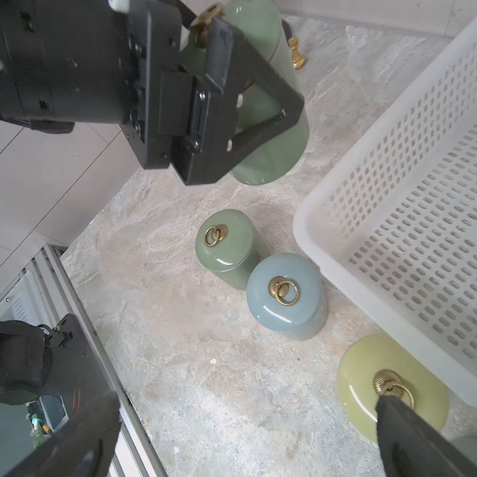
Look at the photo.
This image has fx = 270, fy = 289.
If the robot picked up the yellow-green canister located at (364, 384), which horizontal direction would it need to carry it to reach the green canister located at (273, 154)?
left
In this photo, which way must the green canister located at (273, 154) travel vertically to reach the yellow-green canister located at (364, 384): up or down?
down
